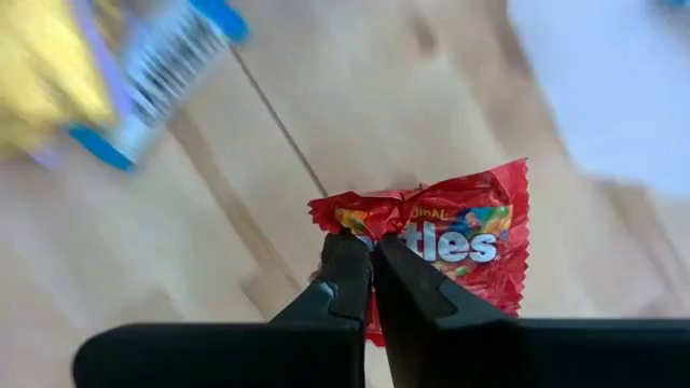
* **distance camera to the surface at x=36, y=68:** 133 mm
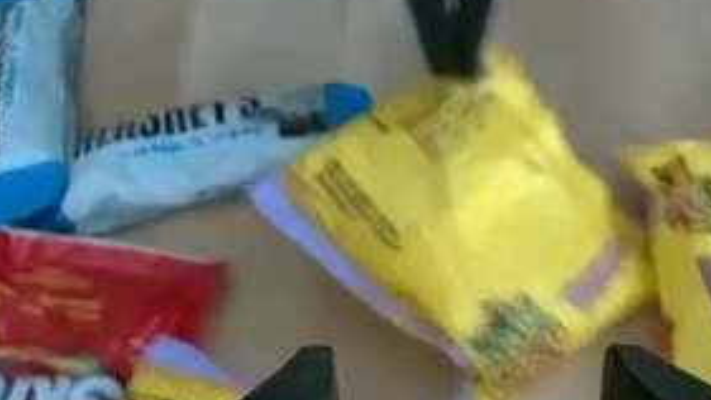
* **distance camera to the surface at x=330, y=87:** 225 mm
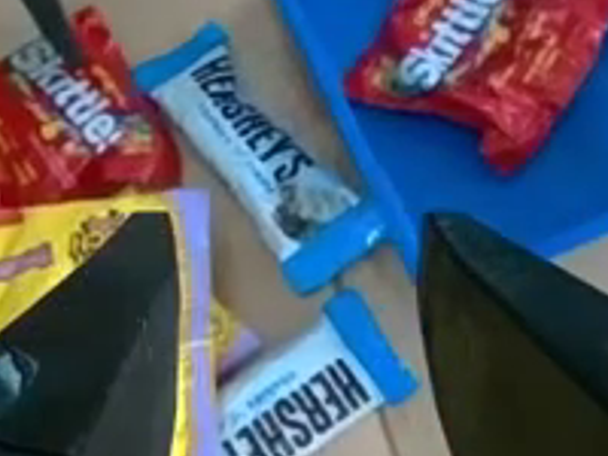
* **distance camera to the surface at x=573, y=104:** 315 mm
